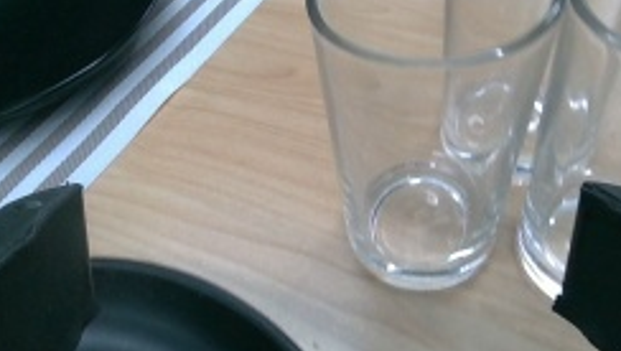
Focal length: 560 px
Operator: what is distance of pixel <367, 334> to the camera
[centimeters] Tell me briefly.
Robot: Relative to the camera, pixel <367, 334> sits at a depth of 19.9 centimetres.
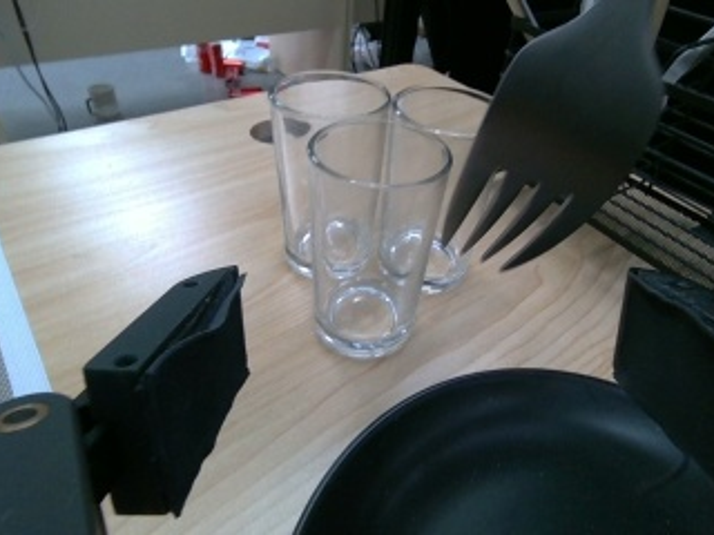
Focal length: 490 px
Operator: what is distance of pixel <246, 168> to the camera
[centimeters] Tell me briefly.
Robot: Relative to the camera, pixel <246, 168> sits at a depth of 40.1 centimetres.
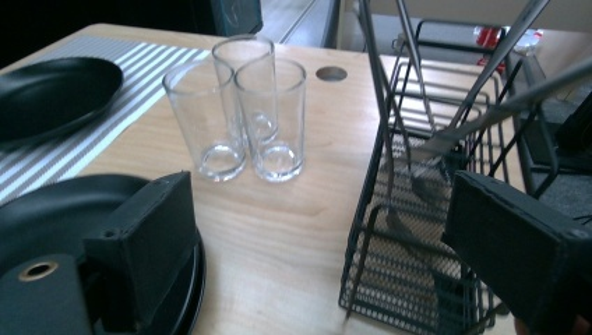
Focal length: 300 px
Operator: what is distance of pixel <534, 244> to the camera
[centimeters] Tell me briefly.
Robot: Relative to the camera, pixel <534, 244> sits at a depth of 6.0 centimetres.
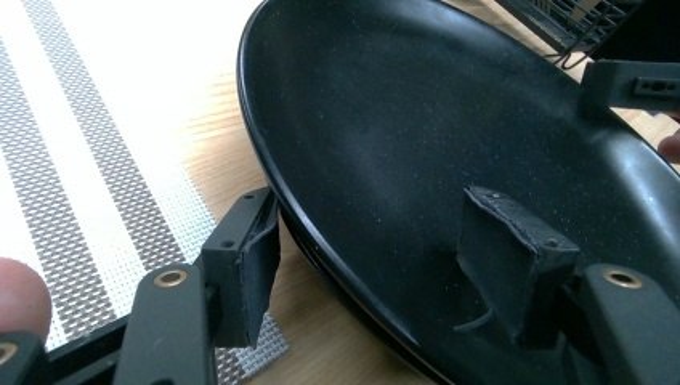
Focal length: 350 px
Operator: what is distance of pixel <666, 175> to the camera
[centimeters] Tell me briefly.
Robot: Relative to the camera, pixel <666, 175> sits at a depth of 17.3 centimetres.
